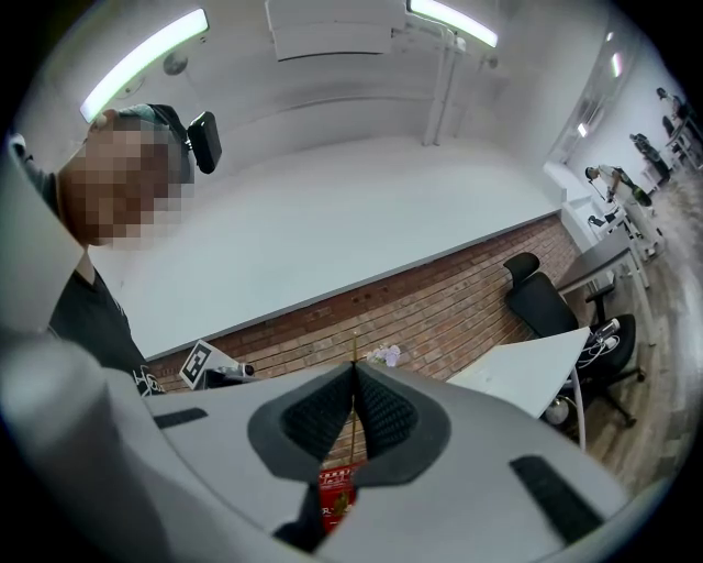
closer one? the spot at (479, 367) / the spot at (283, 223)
The nearer one is the spot at (479, 367).
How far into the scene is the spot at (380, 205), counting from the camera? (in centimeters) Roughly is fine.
Its depth is about 110 cm.
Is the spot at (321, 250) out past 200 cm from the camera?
No.
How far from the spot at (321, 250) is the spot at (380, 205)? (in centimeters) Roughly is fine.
Best guess: 54 cm.
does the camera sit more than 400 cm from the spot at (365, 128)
No.
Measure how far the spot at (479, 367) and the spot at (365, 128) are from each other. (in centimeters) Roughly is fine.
Looks like 241 cm.
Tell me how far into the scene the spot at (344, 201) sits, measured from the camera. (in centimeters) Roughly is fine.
Approximately 113 cm.
